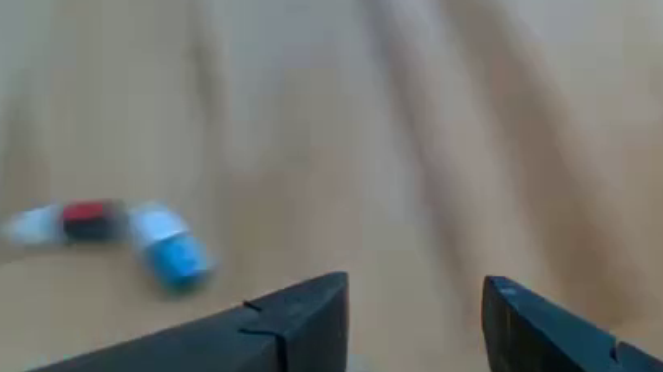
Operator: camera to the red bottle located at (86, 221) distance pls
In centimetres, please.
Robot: 25.0
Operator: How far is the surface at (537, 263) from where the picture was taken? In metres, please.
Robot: 0.241
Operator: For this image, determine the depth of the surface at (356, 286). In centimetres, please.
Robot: 24.1
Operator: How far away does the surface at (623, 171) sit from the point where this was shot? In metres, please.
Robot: 0.259
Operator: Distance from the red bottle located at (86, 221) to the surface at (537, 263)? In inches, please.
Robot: 8.3
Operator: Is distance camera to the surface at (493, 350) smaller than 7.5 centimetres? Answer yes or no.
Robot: No.
